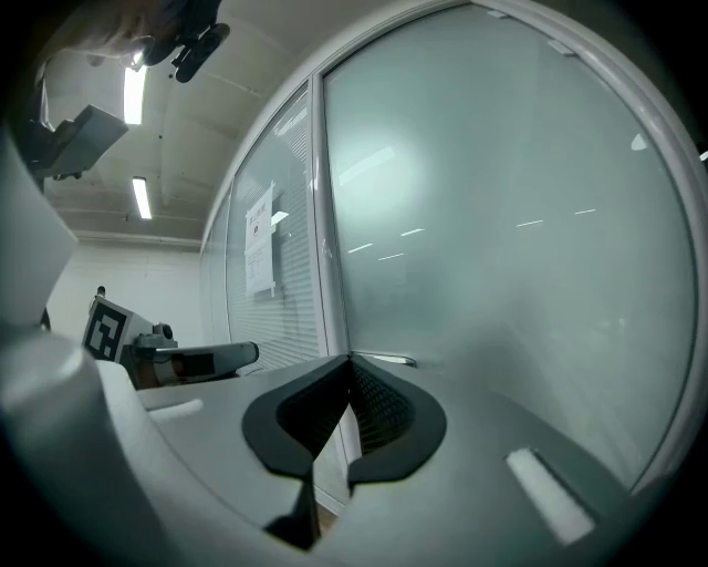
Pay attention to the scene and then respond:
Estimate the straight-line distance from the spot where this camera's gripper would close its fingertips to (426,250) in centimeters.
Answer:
24.5

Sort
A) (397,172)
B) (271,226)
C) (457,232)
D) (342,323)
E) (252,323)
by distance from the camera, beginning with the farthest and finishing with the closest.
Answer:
1. (252,323)
2. (271,226)
3. (342,323)
4. (397,172)
5. (457,232)

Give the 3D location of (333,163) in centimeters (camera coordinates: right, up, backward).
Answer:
(-6.5, 33.4, -42.7)

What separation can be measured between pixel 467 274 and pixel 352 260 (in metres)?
0.238

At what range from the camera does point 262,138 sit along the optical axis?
74.2 cm

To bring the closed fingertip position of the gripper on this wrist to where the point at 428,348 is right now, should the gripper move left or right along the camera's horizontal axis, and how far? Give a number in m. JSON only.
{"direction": "right", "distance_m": 0.139}

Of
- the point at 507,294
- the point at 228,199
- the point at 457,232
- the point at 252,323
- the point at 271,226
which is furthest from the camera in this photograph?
the point at 228,199

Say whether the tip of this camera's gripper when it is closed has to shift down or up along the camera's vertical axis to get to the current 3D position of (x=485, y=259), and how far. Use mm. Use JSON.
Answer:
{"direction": "up", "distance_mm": 83}

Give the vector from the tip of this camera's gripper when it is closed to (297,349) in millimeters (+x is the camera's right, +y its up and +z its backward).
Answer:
(-174, -165, -370)

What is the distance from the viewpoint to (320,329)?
40.5 centimetres

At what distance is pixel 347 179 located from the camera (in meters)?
0.396

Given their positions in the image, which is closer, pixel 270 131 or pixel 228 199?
pixel 270 131

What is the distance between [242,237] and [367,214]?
0.742 metres

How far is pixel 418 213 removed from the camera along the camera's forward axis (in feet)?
0.959

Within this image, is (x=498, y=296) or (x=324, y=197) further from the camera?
(x=324, y=197)

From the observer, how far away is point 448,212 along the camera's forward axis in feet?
0.853

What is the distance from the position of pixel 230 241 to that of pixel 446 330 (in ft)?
3.923

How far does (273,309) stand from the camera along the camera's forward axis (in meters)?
0.555

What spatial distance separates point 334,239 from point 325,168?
22.6 cm

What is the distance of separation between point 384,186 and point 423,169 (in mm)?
88

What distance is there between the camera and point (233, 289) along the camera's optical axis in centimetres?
84.4

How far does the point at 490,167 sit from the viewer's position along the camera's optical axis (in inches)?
8.24

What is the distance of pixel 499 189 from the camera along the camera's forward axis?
0.673 ft

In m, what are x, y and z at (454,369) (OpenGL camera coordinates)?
(0.172, -0.159, -0.248)

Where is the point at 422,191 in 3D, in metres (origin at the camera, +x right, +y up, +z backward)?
(0.127, 0.168, -0.287)

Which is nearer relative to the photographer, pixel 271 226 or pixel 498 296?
pixel 498 296

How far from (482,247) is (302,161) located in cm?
57.8
